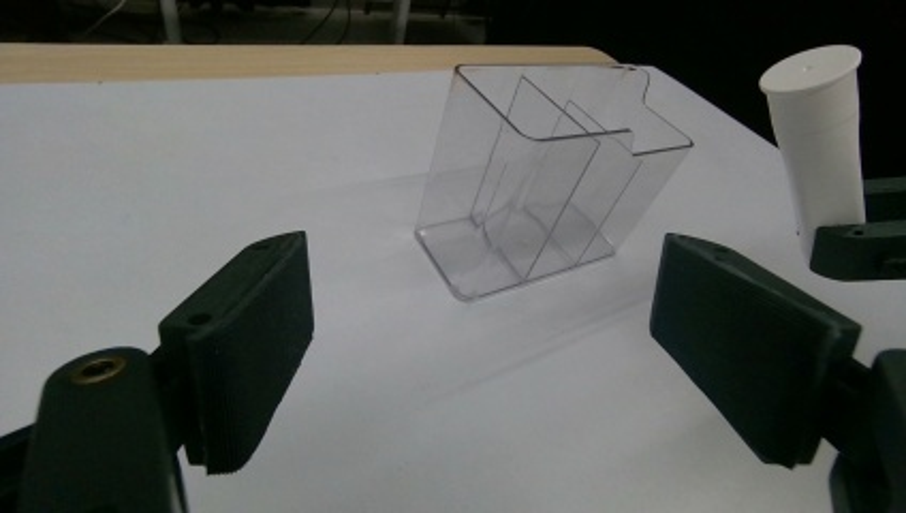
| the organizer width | 13.1 cm. |
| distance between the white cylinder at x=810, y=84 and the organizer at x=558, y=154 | 8.5 cm. |
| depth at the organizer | 18.9 cm. |
